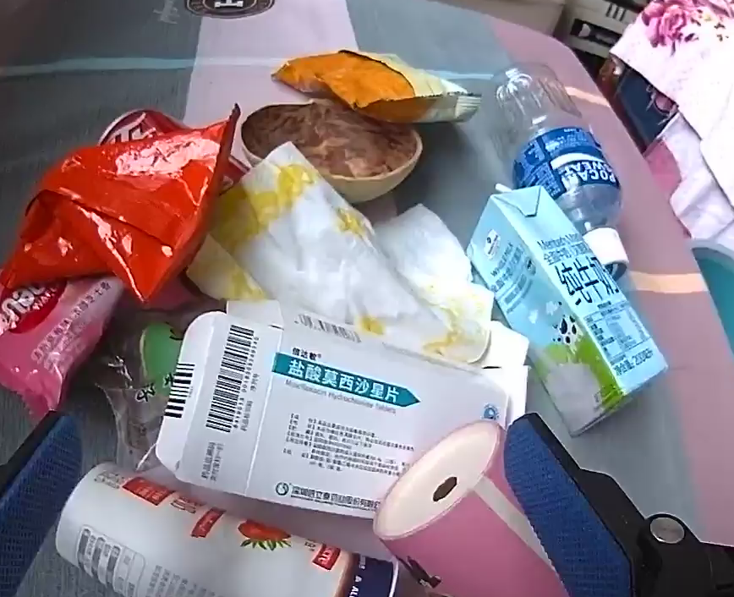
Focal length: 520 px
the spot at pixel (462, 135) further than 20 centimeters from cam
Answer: Yep
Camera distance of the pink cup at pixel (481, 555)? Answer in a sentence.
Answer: Relative to the camera, the pink cup at pixel (481, 555) sits at a depth of 13.4 centimeters.
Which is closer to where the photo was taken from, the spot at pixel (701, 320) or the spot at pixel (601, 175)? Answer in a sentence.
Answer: Checking the spot at pixel (701, 320) against the spot at pixel (601, 175), the one with less depth is the spot at pixel (601, 175).
